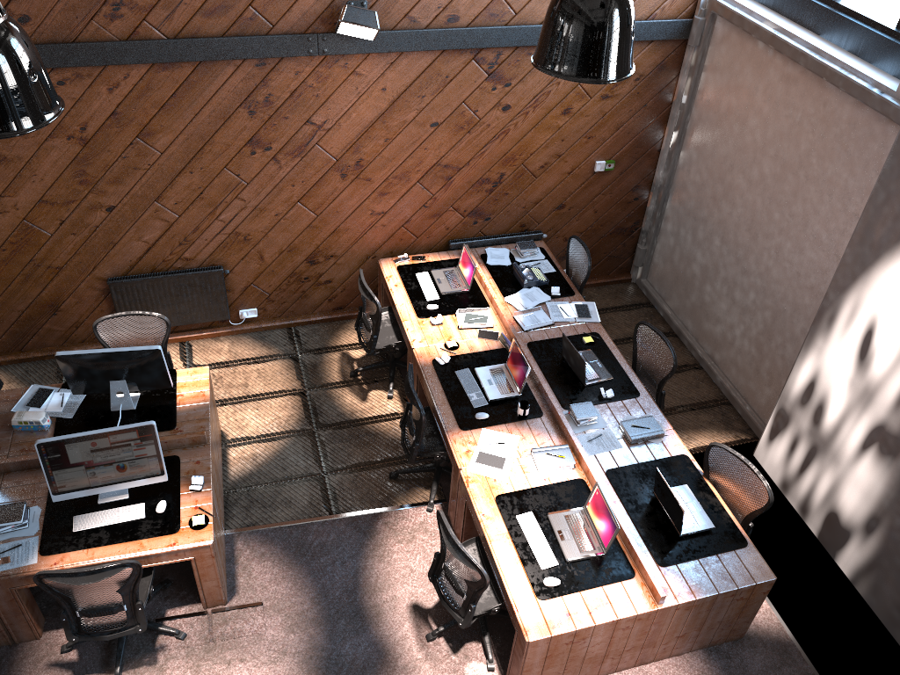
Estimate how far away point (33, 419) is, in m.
5.606
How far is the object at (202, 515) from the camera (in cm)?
512.9
